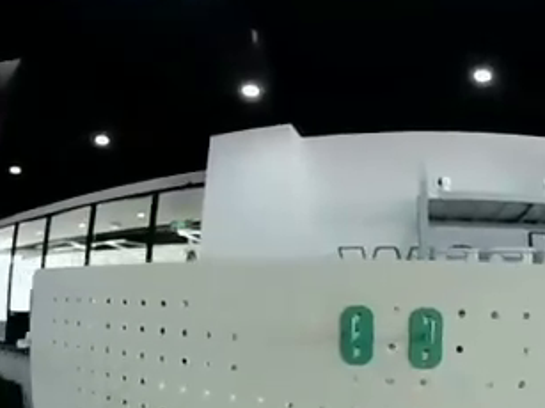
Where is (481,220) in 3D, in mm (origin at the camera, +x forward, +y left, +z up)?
(2370, -1465, -50)

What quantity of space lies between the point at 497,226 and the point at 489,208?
0.439m

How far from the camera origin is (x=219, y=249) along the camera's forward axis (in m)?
2.882

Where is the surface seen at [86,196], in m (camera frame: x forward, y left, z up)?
(4.833, 2.592, 0.243)

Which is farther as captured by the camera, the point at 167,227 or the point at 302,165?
the point at 167,227

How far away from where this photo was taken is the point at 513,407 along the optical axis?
0.201 m

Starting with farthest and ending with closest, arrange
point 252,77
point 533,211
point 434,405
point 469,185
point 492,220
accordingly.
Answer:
point 252,77 → point 469,185 → point 492,220 → point 533,211 → point 434,405

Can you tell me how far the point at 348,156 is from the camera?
2.936 metres

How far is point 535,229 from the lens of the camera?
7.453 feet

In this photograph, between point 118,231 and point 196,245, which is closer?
point 196,245

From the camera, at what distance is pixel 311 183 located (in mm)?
2951

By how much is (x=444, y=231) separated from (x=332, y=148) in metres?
1.094

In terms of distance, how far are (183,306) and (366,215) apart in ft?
8.346

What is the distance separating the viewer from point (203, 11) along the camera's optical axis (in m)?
2.342

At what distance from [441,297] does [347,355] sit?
0.083 meters

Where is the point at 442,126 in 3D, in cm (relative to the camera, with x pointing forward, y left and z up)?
(283.0, -135.5, 69.9)

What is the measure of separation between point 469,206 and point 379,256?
78.9 centimetres

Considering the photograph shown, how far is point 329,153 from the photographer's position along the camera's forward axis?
2997 mm

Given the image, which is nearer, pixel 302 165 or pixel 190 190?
pixel 302 165

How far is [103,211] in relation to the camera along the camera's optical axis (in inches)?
175.79

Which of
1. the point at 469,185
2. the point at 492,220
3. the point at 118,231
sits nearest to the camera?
the point at 492,220

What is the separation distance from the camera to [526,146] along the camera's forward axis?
248.8 cm

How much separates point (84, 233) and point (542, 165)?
198.71 inches
